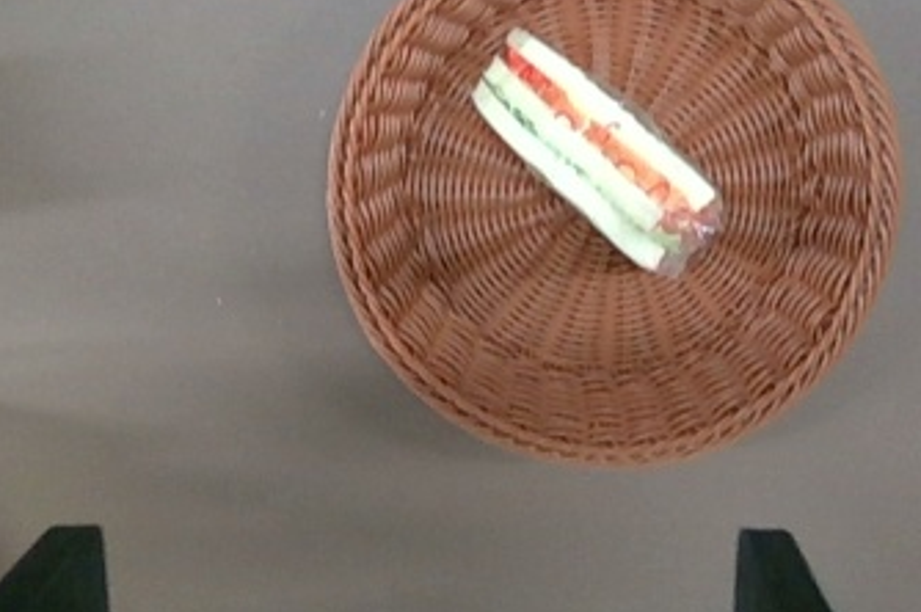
**Question:** Tell me: the basket at pixel <420, 329> or the sandwich at pixel <594, 150>, which is nearer the camera? Answer in a sentence.
**Answer:** Between the basket at pixel <420, 329> and the sandwich at pixel <594, 150>, the one closer to the camera is the sandwich.

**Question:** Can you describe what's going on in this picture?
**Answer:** A wrapped sandwich with red and green fillings lies in a round, brown woven basket on a plain grey surface. The dark tips of a gripper poke in at the bottom left and bottom right, and they aren't holding anything.

**Question:** What would you say the width of the sandwich at pixel <594, 150> is (meters)? No need to be exact. Tell me briefly.
**Answer:** In reality, the sandwich at pixel <594, 150> is 0.05 m wide.

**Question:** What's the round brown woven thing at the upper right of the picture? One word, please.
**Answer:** Basket

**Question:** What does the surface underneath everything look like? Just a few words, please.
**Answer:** A plain, smooth grey surface

